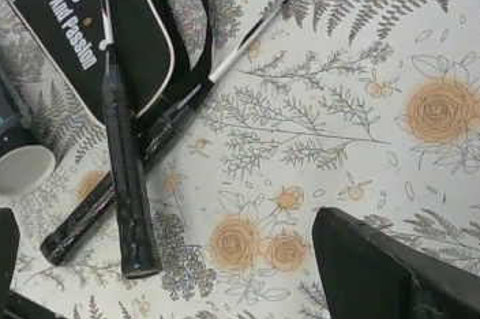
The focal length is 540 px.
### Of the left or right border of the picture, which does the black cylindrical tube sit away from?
right

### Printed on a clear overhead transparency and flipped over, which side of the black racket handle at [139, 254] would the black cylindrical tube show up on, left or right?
right

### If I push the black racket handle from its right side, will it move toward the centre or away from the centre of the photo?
away from the centre

